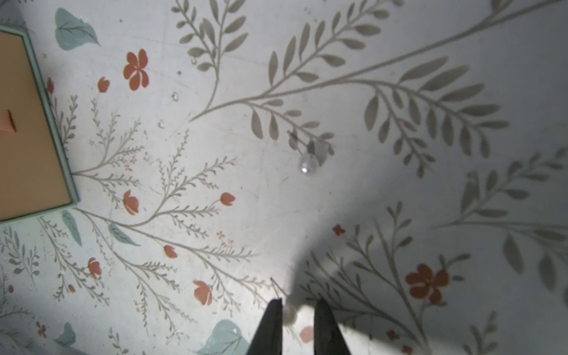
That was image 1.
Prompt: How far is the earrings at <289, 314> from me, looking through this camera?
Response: About 10.5 cm.

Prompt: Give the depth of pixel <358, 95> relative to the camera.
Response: About 8.0 cm.

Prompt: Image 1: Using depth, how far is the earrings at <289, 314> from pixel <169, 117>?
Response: About 9.4 cm.

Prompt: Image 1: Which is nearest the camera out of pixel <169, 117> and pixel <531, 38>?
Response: Pixel <531, 38>.

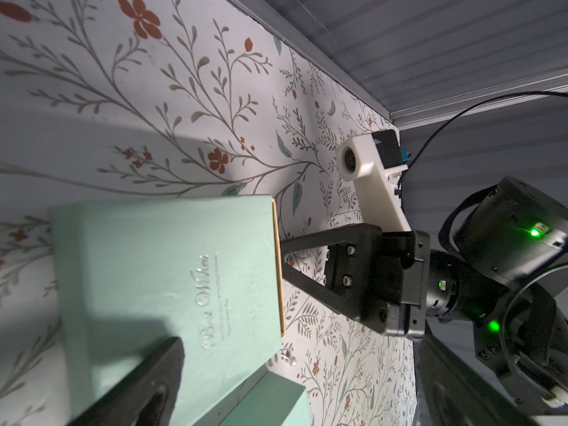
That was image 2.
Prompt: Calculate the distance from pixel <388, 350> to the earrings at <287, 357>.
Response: About 34.0 cm.

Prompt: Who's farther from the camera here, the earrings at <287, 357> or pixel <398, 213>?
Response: The earrings at <287, 357>.

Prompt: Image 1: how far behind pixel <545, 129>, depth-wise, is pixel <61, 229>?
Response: About 9.8 cm.

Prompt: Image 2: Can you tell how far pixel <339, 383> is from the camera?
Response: About 28.8 cm.

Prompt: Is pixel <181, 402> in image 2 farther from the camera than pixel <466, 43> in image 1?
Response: Yes.

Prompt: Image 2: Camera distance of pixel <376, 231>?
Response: About 16.6 cm.

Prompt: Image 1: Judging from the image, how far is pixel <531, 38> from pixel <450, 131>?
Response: About 2.8 cm.

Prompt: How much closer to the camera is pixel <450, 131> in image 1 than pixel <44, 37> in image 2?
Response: 2.9 cm.

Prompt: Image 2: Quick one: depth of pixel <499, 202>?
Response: About 15.7 cm.

